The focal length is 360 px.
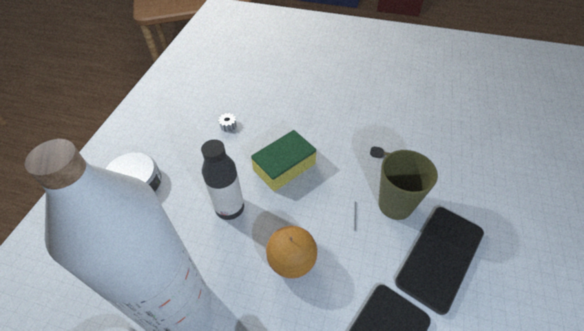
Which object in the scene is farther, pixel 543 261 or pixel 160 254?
pixel 543 261

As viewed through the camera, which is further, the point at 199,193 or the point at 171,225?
the point at 199,193

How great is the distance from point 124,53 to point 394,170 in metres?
1.866

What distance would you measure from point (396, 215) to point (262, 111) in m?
0.326

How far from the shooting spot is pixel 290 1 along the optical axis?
227.0 cm

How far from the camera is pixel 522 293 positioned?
0.479 m

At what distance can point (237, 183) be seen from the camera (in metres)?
0.509

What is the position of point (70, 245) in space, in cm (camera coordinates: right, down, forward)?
(-15.8, 5.7, 25.6)

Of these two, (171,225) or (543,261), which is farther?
(543,261)

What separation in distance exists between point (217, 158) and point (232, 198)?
0.276 ft

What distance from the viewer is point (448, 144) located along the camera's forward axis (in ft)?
2.109

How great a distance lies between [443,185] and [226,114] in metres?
0.402

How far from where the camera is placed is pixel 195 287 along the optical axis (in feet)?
1.325

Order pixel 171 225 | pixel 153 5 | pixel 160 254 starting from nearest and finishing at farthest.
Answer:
pixel 160 254
pixel 171 225
pixel 153 5

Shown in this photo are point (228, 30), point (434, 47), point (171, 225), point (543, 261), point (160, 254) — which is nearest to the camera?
point (160, 254)

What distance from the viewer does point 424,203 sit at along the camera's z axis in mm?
568

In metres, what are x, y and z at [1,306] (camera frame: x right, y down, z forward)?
(-0.388, 0.188, 0.477)

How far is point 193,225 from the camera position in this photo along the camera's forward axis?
0.548 m

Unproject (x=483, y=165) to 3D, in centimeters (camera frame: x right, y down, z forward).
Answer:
(32.7, 0.1, 61.2)

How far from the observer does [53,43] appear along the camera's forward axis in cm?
201.2

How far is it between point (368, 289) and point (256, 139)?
322 millimetres

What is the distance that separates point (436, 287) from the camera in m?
0.477

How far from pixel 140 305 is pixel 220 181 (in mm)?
183
